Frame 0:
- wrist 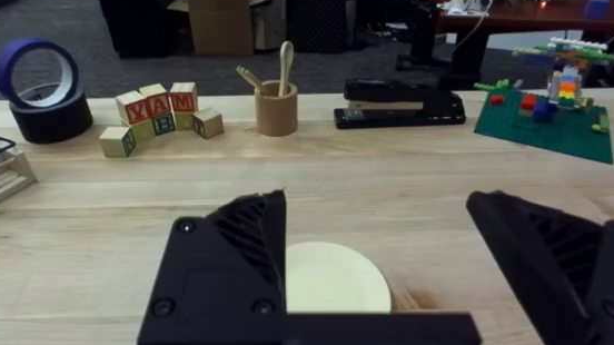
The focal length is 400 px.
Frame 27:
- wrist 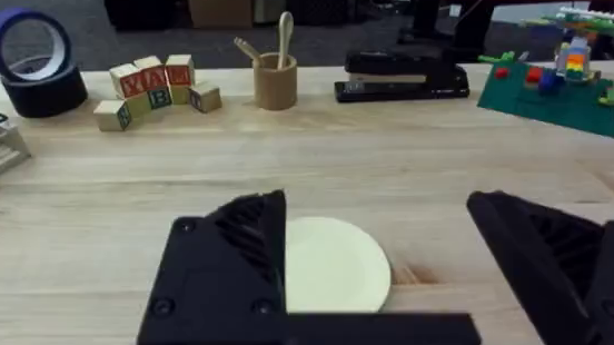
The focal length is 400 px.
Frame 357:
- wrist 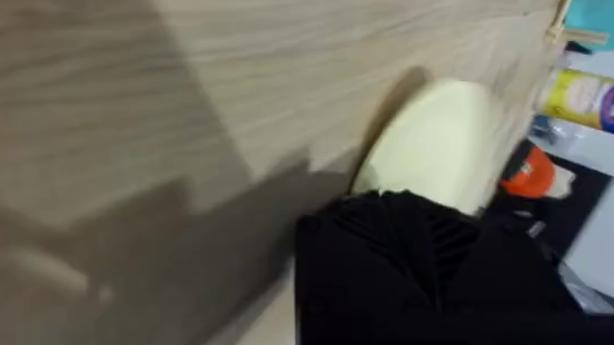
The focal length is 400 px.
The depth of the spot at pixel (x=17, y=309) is 8 cm.
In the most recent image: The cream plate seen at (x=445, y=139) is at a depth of 22 cm.
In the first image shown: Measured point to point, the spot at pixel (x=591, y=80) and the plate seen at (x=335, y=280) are 272 cm apart.
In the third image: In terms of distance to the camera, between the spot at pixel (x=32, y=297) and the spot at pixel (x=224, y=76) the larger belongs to the spot at pixel (x=224, y=76).
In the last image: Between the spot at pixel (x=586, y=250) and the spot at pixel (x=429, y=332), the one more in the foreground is the spot at pixel (x=429, y=332).
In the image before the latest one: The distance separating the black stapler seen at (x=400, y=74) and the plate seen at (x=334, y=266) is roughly 32 cm.
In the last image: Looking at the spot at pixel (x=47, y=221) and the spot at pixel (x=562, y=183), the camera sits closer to the spot at pixel (x=47, y=221).
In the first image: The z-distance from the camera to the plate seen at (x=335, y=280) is 36 cm.
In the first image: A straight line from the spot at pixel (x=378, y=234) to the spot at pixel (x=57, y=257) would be 31 cm long.
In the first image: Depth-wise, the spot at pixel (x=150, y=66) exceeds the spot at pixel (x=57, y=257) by 260 cm.
